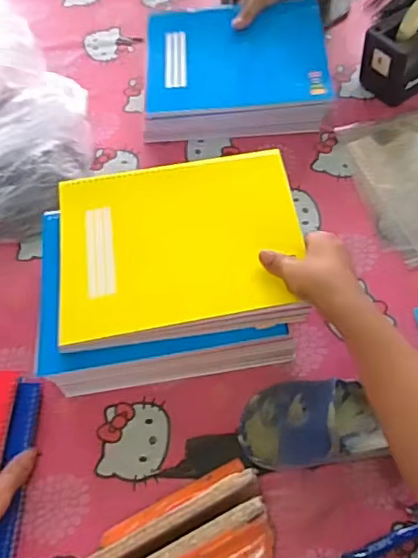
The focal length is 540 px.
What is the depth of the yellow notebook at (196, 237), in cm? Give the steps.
Opposite edges: (59, 269), (303, 235)
True span ≈ 26.3 cm
Span in the image = √((303 − 59)² + (269 − 235)²) = 246 px
Depth = focal length × true span / span in the image = 540 × 26.3 / 246 = 57.7 cm
